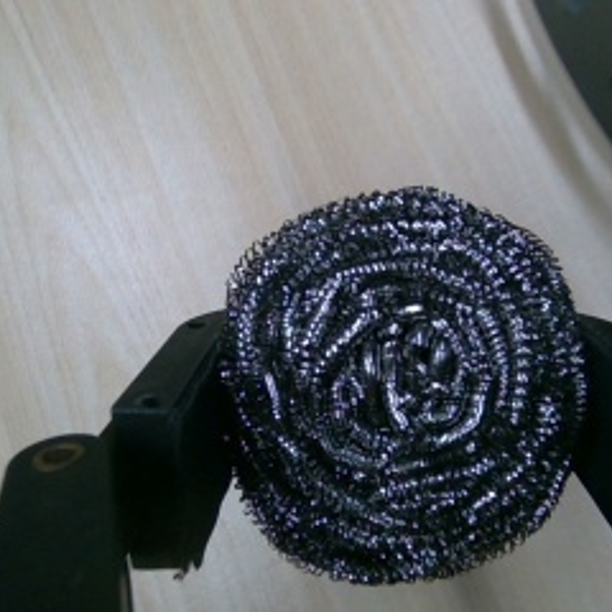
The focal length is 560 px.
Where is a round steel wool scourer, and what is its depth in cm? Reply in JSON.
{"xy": [401, 363], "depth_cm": 7.9}
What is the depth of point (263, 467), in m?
0.082
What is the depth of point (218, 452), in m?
0.083
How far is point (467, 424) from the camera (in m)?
0.080
